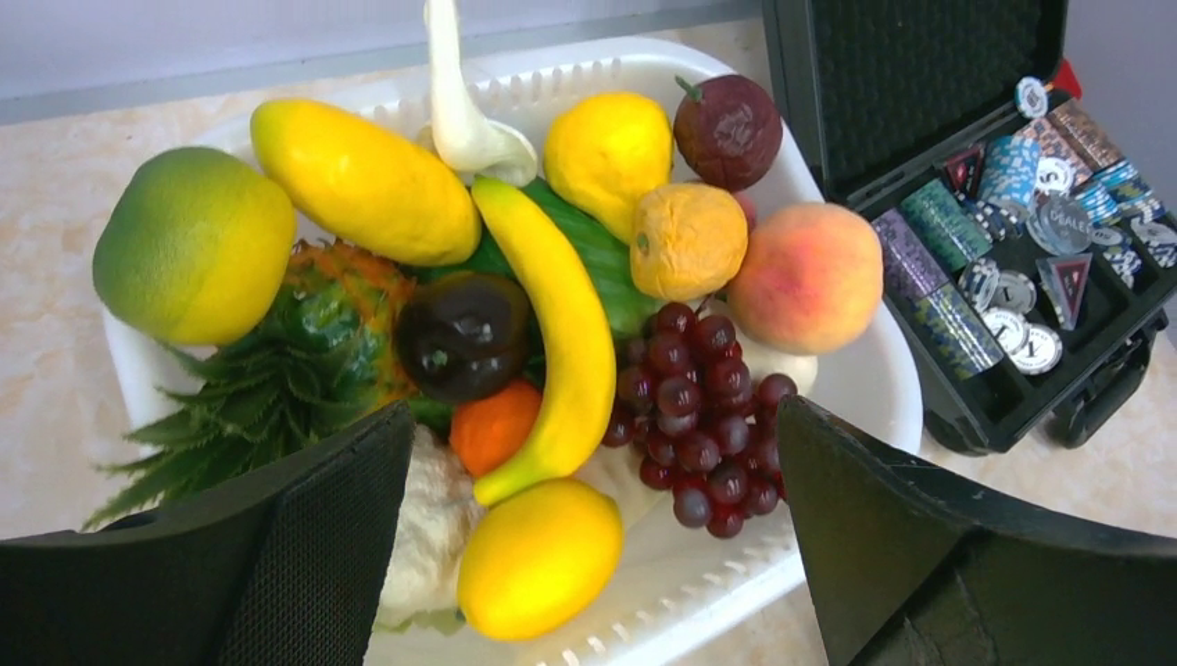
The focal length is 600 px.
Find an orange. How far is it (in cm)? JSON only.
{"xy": [492, 423], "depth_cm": 29.9}
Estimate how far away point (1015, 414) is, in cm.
44.1
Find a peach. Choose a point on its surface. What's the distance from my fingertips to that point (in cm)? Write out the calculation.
Where the fingertips would meet: at (598, 411), depth ≈ 14.9 cm
Peach: at (807, 283), depth ≈ 28.0 cm
Ahead = object depth - fingertip depth = 28.0 - 14.9 = 13.1 cm
Right of the fingertips ≈ 9.8 cm
Down from the fingertips ≈ -4.2 cm
Total distance = √(ahead² + right² + down²) = √(13.1² + 9.8² + (-4.2)²) = 16.9 cm
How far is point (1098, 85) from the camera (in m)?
0.60
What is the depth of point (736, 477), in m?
0.29
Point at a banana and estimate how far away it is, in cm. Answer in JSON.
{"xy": [542, 255], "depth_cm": 28.2}
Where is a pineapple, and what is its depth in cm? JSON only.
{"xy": [308, 373], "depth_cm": 25.3}
